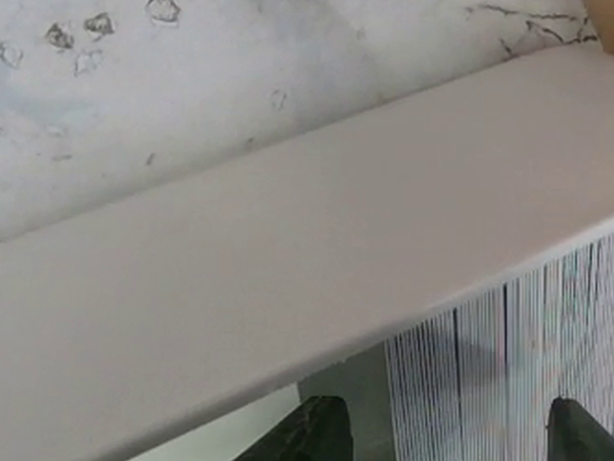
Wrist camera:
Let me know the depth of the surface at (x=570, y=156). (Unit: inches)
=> Its depth is about 5.5 in.
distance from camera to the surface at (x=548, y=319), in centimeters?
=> Estimated at 14.9 cm.
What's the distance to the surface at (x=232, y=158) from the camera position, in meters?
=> Around 0.179 m.
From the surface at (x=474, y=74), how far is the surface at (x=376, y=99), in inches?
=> I'd say 1.0 in.
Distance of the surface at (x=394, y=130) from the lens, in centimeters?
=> About 16.6 cm from the camera.
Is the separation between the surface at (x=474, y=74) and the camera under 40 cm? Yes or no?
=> yes
